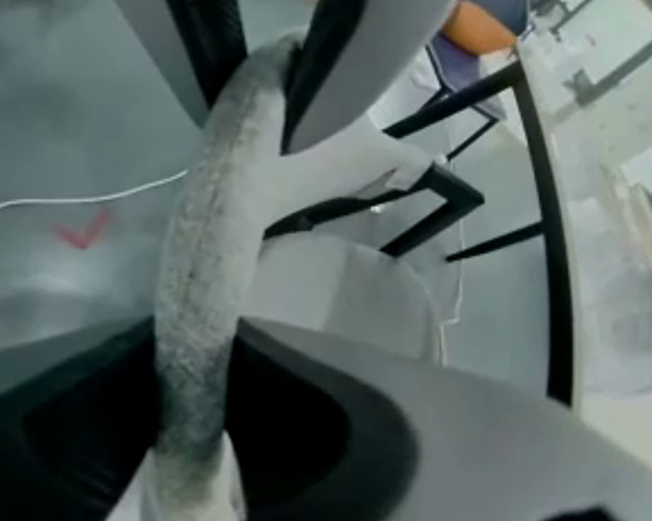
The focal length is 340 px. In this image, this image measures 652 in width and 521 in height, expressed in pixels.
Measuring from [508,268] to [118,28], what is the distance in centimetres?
206.5

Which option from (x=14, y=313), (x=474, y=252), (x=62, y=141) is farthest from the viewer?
(x=474, y=252)

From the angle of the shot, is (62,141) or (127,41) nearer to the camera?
(62,141)

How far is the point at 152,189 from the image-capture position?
0.827 meters

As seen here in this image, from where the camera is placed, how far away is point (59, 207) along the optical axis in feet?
2.162

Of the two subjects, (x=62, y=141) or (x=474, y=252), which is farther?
(x=474, y=252)

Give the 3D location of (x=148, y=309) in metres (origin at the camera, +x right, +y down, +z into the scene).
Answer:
(-0.418, 0.140, 0.780)

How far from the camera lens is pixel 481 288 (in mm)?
1612

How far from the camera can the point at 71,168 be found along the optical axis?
26.94 inches

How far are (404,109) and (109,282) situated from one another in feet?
5.053

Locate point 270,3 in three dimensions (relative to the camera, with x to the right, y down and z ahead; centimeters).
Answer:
(-19.2, -124.1, 135.5)

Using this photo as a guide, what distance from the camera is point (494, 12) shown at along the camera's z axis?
1.122 meters

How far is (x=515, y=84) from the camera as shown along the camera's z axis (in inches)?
25.60

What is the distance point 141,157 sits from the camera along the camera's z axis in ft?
2.677

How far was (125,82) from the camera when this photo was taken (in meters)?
0.811

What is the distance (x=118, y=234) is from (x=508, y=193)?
2086 millimetres

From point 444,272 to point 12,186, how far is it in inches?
59.95

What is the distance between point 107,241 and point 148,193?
0.576ft

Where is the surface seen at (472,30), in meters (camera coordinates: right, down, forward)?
(0.618, -0.799, 1.137)

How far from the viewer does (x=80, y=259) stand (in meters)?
0.682

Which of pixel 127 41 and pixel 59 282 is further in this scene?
pixel 127 41

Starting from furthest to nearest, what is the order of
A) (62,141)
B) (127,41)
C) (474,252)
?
(474,252) > (127,41) > (62,141)

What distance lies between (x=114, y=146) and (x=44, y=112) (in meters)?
0.232
